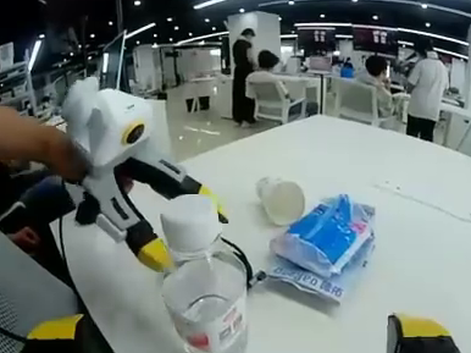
Q1. the tipped white cup seen at column 280, row 199 how wide
Give it in m.
A1. Something like 0.071 m.

Q2. Which one is farther, camera-wise: the blue packet seen at column 330, row 236 or the tipped white cup seen at column 280, row 199?
A2. The tipped white cup is further away.

Q3. From this vantage point, how far off is the bottle seen at column 204, row 303 (m)?
A3. Maybe 0.156 m.

